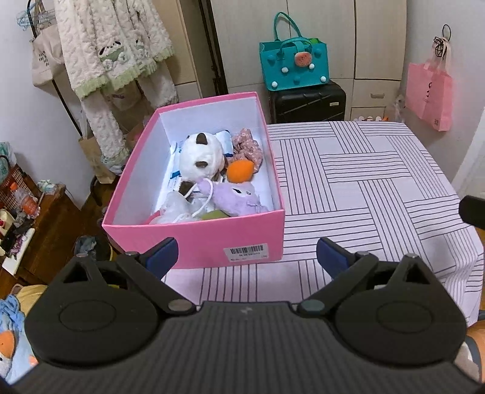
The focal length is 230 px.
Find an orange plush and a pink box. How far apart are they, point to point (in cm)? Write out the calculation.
Orange plush: pixel (239, 171), depth ≈ 35.8 cm
Pink box: pixel (199, 239), depth ≈ 23.0 cm
Gap across the image ≈ 8.9 cm
Depth gap = 35.8 - 23.0 = 12.8 cm
Distance = √(gap across the image² + depth gap²) = √(8.9² + 12.8²) = 15.6 cm
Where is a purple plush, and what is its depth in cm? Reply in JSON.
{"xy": [238, 195], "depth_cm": 29.5}
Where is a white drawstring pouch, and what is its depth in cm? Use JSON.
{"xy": [179, 208], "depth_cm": 27.4}
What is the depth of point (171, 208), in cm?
27.1
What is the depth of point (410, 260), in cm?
7.5
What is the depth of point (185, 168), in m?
0.338
